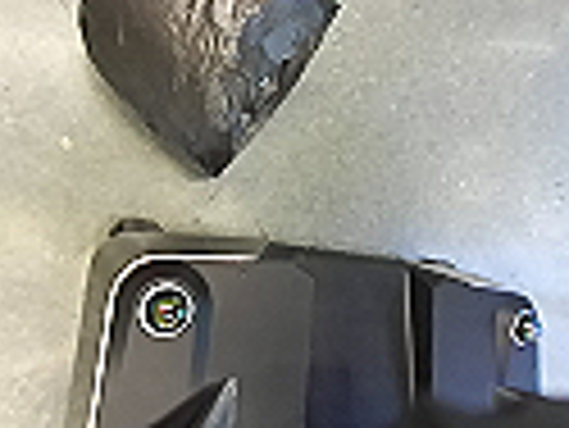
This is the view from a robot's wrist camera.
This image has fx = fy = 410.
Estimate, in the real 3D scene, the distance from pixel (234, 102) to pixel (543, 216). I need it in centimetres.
About 97.9 cm, straight-line.
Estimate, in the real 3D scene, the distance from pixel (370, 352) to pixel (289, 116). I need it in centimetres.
About 45.5 cm, straight-line.
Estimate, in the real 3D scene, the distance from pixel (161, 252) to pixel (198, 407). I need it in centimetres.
About 35.8 cm, straight-line.
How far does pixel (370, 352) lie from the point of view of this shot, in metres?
0.567 m or so.
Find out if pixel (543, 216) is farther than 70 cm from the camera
Yes
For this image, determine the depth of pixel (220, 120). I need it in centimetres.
The camera is 54.8 cm from pixel (220, 120).
